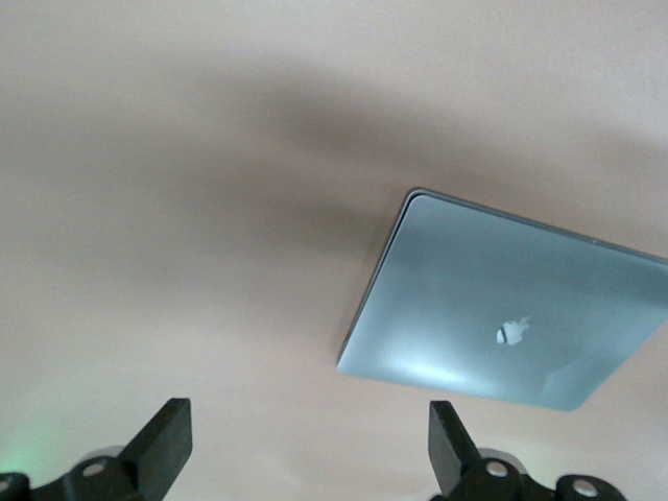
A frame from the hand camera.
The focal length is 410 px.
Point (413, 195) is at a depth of 0.320 m.
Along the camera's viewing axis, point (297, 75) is 0.271 m out.
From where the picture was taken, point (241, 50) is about 0.261 m away.
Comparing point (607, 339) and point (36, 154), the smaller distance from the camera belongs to point (36, 154).
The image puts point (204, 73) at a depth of 0.266 m.
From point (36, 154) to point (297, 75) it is 0.195 m.
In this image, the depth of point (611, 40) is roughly 0.272 m.
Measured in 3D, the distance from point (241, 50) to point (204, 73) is 0.029 m.
